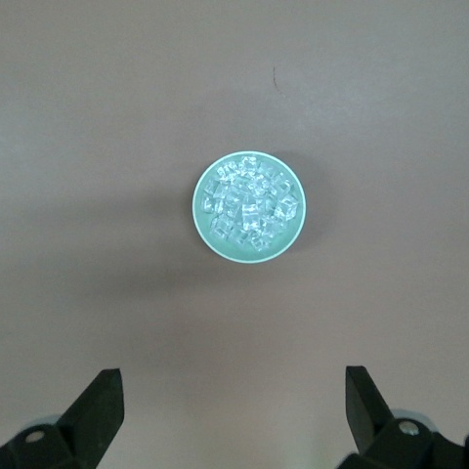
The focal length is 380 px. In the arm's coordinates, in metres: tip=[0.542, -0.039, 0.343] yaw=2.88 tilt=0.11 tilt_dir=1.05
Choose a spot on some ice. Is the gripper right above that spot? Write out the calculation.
Ice: pixel (248, 208)
Where the gripper would land: (254, 228)
Gap right in the picture ~ -0.008 m
Gap up in the picture ~ 0.025 m
Picture right, in the arm's axes = (cos(yaw), sin(yaw)) = (cos(2.88), sin(2.88)) = (-0.966, 0.259)
Picture up, in the arm's axes = (-sin(yaw), cos(yaw)) = (-0.259, -0.966)
Move = gap right * picture right + gap up * picture up = -0.008 * (-0.966, 0.259) + 0.025 * (-0.259, -0.966) = (0.001, -0.026) m
Goal = tip + move = (0.542, -0.039) + (0.001, -0.026) = (0.543, -0.065) m
Length of the move = sqrt(0.001**2 + (-0.026)**2) = 0.026 m
Lined up (within 0.02 m)? 0.026 >= 0.02, so no
